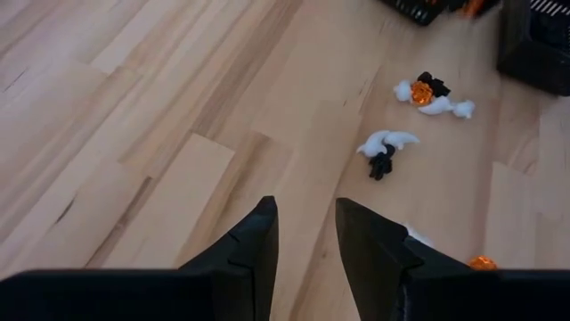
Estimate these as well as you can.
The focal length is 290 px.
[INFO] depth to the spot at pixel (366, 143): 26.9 cm.
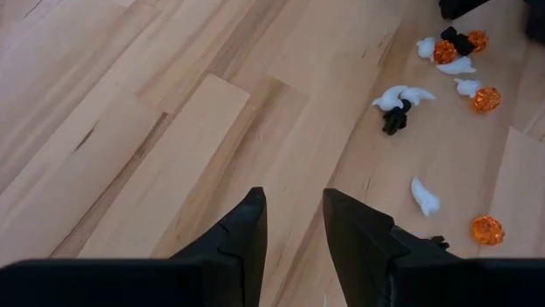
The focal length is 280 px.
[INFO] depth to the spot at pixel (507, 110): 27.7 cm.
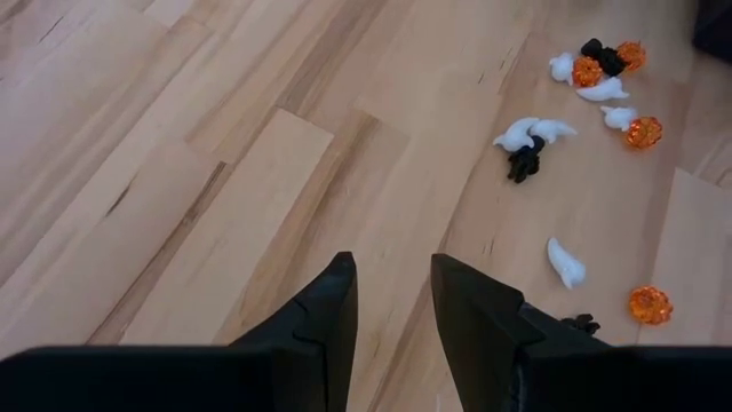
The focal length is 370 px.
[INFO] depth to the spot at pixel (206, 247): 21.6 cm.
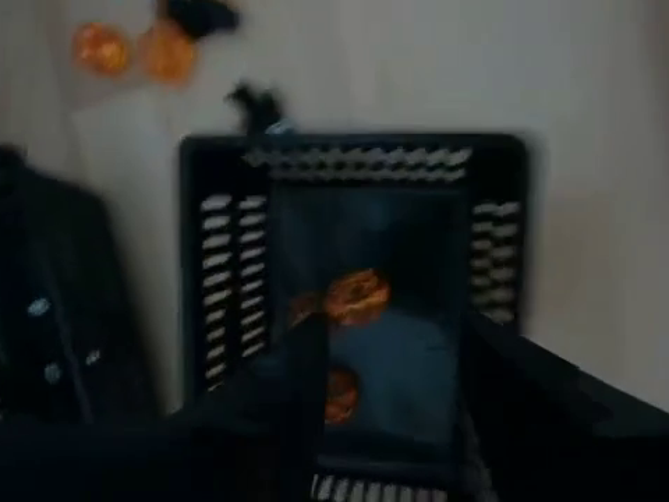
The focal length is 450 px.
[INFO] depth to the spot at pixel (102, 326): 19.3 cm.
